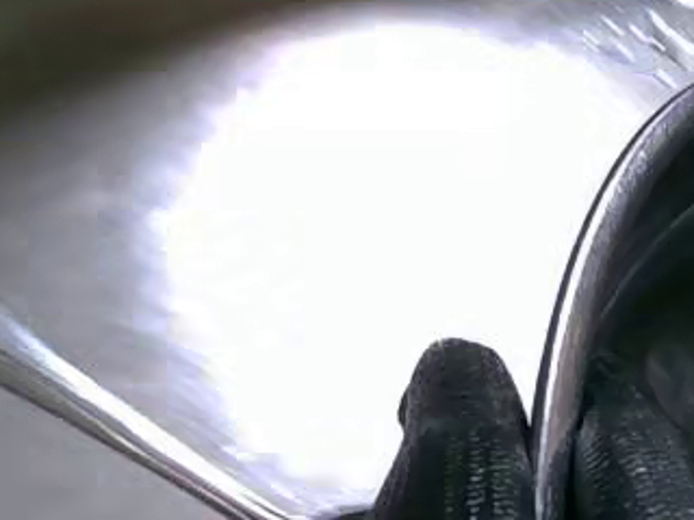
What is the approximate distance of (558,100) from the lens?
0.881 ft

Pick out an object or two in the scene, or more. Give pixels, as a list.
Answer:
- steel spoon (79, 412)

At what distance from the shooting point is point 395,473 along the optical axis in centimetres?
7.1

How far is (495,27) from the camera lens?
0.277 m

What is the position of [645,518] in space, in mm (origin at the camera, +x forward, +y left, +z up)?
(65, -23, -20)

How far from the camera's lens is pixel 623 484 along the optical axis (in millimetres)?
69

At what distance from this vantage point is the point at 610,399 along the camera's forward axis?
78 mm

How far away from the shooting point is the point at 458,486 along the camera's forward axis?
0.067 metres

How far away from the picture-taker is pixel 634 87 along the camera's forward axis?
0.899 ft

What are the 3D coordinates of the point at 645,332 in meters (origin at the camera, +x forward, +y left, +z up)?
(0.131, -0.046, -0.011)

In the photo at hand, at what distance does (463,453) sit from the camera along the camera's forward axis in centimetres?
7.0
